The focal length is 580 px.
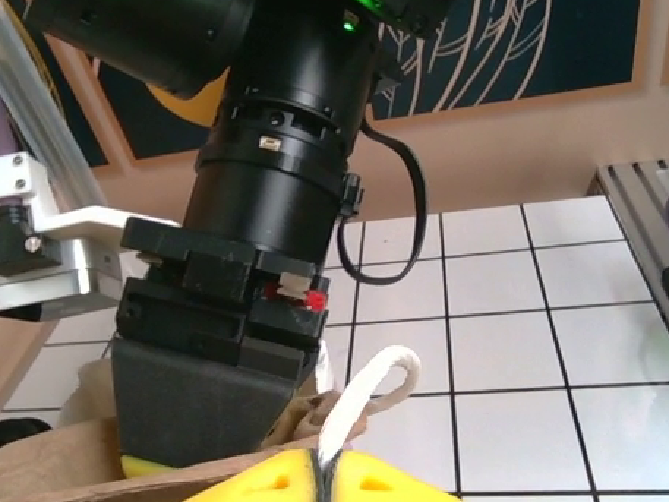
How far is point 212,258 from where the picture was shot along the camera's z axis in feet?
0.57

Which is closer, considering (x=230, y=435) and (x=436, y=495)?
(x=436, y=495)

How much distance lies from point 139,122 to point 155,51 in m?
0.65

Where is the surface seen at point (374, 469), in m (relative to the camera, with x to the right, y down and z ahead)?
(0.006, 0.032, 0.083)

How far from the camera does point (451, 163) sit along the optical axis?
78.8cm

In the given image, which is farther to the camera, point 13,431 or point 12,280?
point 13,431

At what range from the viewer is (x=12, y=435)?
43.5cm

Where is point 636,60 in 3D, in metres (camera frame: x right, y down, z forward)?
(0.349, -0.220, 0.685)

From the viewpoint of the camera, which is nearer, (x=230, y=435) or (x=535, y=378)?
(x=230, y=435)

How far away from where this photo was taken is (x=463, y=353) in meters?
0.57

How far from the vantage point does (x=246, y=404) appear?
0.18 m

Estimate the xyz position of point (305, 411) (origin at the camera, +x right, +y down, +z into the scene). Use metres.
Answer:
(-0.010, 0.052, 0.184)

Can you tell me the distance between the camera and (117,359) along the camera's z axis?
18.0 centimetres

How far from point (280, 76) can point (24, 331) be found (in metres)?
0.67

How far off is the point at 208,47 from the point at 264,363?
0.11 metres

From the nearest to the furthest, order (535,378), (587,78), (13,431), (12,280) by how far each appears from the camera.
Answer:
(12,280) → (13,431) → (535,378) → (587,78)

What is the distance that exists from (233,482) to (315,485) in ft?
0.04

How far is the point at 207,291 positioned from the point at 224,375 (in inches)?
1.09

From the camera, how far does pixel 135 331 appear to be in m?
0.18

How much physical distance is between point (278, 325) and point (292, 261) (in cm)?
2.1

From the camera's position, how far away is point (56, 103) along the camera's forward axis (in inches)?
31.05

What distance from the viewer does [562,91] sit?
71.5 centimetres

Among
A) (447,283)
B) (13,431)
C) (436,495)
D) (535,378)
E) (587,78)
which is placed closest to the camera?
(436,495)
